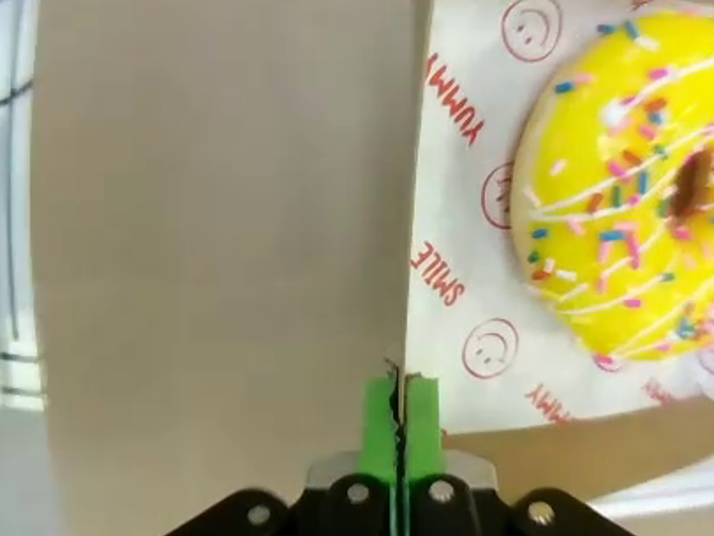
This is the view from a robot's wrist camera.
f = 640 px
Along the viewing direction, how far away is pixel [312, 163]?
=> 30.4cm.
Is it pixel [148, 111] or pixel [6, 455] that's closer to the camera?
=> Pixel [148, 111].
Which one is farther, camera-wise: pixel [23, 281] or pixel [90, 96]?
=> Pixel [23, 281].
Check whether the distance from the camera to pixel [212, 328] exceeds 10cm. (yes/no)
=> Yes.
What's the range from the camera to pixel [401, 122]?
=> 30.0cm.
Any idea how far pixel [90, 96] is from pixel [148, 111]?
=> 3.4cm.
